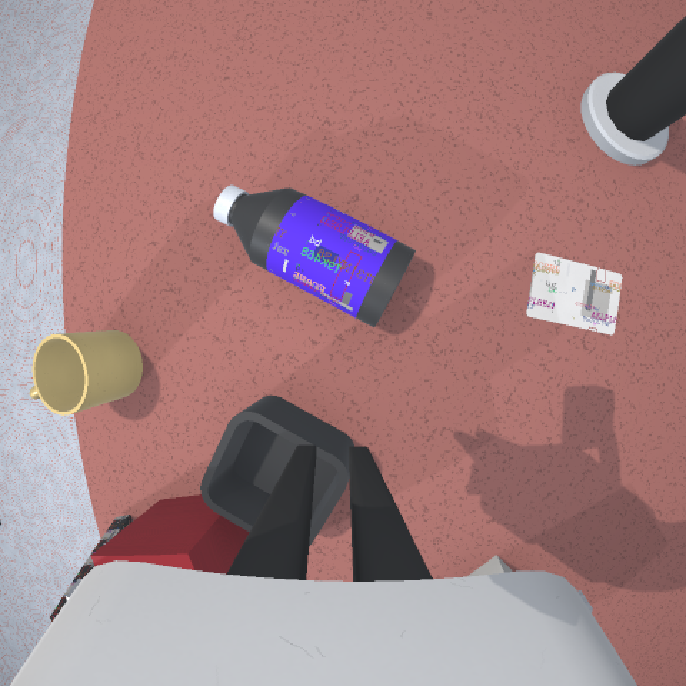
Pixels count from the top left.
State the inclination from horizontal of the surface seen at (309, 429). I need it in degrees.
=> Approximately 90°.
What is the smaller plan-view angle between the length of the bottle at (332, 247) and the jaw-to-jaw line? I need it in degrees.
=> Approximately 27°.
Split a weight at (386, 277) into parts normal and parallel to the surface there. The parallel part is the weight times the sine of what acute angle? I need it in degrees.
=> Approximately 3°.
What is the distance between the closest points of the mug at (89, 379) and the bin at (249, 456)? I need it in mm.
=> Approximately 108 mm.
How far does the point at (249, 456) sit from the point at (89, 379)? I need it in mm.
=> Approximately 149 mm.
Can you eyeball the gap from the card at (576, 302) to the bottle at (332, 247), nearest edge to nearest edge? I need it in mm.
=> Approximately 102 mm.
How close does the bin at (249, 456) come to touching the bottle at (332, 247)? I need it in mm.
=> Approximately 88 mm.
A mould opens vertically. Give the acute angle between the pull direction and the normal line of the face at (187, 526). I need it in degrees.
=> Approximately 90°.
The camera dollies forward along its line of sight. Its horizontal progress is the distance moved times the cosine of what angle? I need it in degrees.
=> Approximately 83°.
